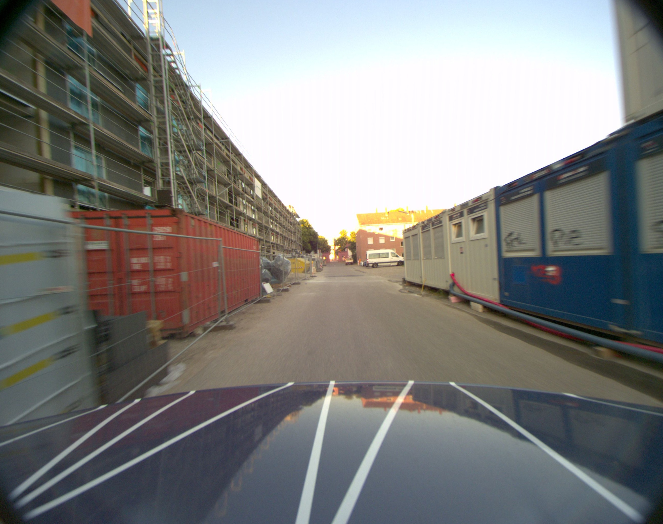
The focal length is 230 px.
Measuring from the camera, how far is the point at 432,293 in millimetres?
10240

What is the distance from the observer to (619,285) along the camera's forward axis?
3204 millimetres

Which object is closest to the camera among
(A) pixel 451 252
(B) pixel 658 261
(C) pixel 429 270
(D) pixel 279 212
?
(B) pixel 658 261

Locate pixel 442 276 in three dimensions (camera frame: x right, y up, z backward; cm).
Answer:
(400, -45, -851)

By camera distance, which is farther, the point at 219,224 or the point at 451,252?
the point at 219,224

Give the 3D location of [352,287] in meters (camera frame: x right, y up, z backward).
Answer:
(1.14, -1.36, -13.88)

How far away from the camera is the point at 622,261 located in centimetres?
318

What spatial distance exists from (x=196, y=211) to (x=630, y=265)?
56.2ft

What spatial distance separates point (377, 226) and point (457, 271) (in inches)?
1948

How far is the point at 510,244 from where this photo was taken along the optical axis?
5146 mm

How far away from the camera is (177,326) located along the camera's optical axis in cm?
457

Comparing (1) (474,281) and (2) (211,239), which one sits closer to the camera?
(2) (211,239)

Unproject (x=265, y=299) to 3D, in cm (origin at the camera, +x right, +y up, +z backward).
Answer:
(-295, -152, -1021)

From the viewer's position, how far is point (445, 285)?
824 centimetres

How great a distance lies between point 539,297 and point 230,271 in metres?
7.65

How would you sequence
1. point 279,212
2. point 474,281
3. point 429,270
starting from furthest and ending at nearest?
point 279,212 → point 429,270 → point 474,281

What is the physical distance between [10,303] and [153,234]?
326cm

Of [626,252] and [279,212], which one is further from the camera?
[279,212]

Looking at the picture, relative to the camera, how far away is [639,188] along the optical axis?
295 centimetres

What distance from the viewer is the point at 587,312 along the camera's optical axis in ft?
11.9

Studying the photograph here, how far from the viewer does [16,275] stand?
1728mm

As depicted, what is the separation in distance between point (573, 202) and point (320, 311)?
636cm

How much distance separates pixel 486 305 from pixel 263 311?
6672 mm
